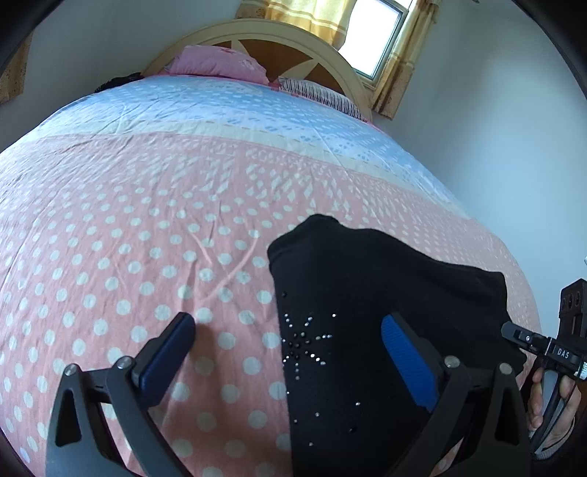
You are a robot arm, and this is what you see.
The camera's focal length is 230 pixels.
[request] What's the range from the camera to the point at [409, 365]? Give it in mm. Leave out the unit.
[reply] 74
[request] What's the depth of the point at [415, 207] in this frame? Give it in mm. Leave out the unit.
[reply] 359
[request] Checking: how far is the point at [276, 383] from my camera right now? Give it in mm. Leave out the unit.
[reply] 104
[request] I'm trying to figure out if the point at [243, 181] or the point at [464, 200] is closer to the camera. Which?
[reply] point at [243, 181]
